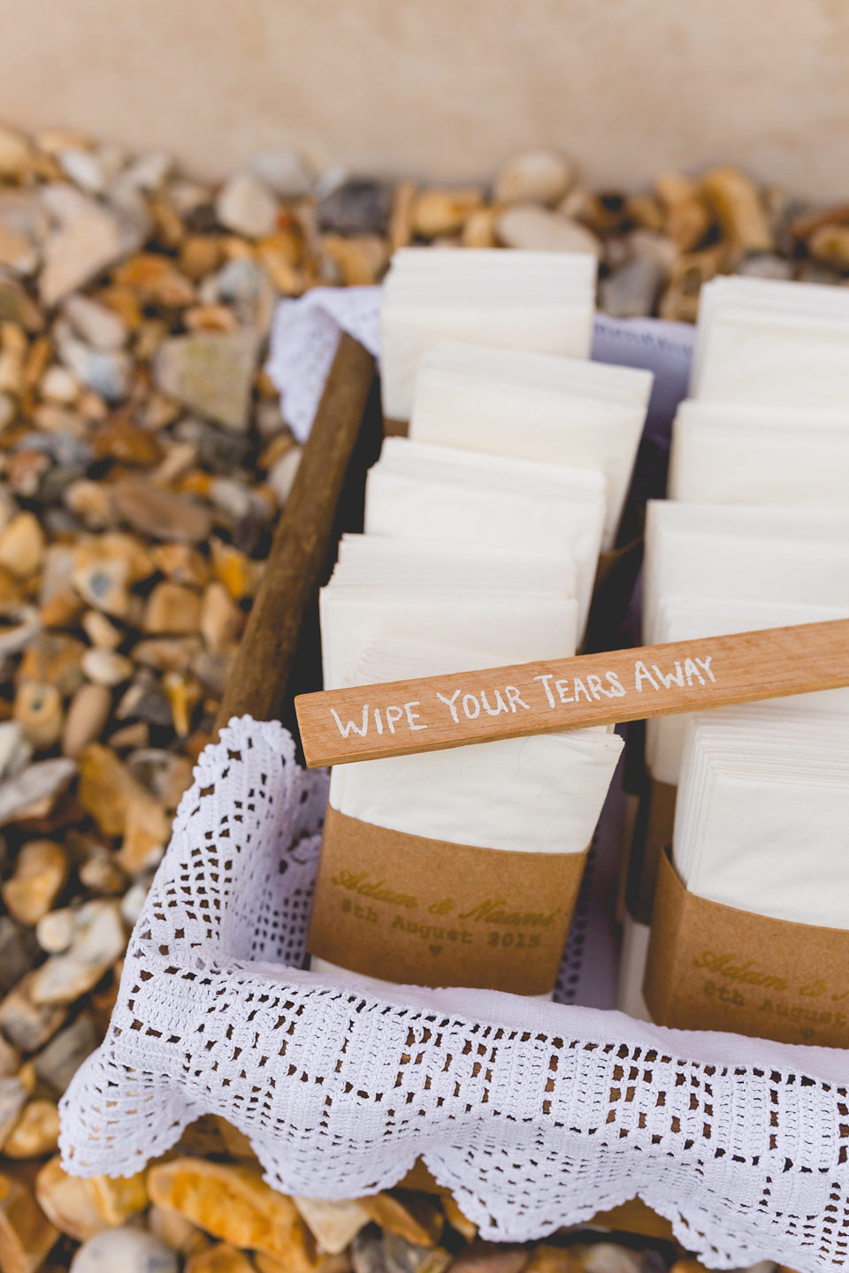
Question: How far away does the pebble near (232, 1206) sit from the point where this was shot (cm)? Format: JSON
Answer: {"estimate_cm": 29.5}

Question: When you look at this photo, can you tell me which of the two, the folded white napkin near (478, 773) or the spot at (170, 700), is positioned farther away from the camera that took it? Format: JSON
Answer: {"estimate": "spot at (170, 700)"}

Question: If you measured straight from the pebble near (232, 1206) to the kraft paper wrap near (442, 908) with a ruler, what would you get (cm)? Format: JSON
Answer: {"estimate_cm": 9.9}

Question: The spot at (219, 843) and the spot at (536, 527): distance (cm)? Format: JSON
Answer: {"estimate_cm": 9.4}

